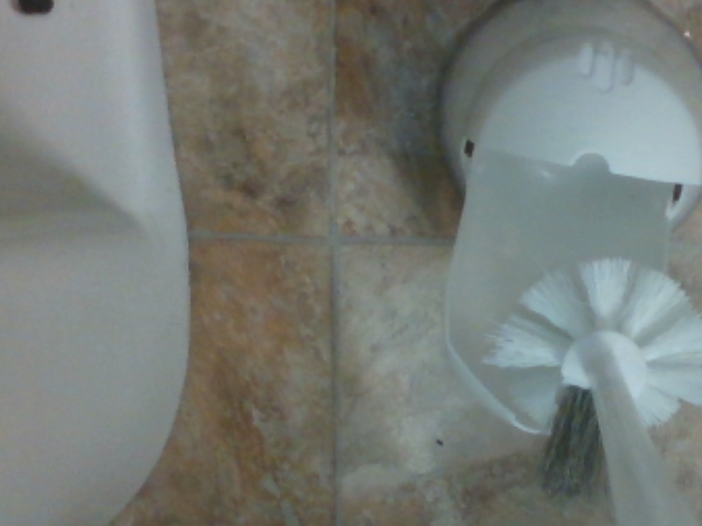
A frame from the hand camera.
Prompt: Please tell me the depth of the surface at <65, 117> as seen from the camera.
Response: 584 mm

Prompt: Need depth of the surface at <177, 483> from the camera.
Response: 630 mm

Prompt: What depth does the camera see the surface at <259, 344> at?
Response: 613 mm

Prompt: Give me the range from the camera to the surface at <257, 143>.
Response: 599 mm

Prompt: I want to know how far the surface at <423, 334> is from the surface at <220, 156>.
Response: 128 mm

Prompt: Estimate the camera's range to the surface at <299, 160>.
Response: 597 mm

Prompt: Let me know the depth of the surface at <423, 334>.
Response: 602 mm

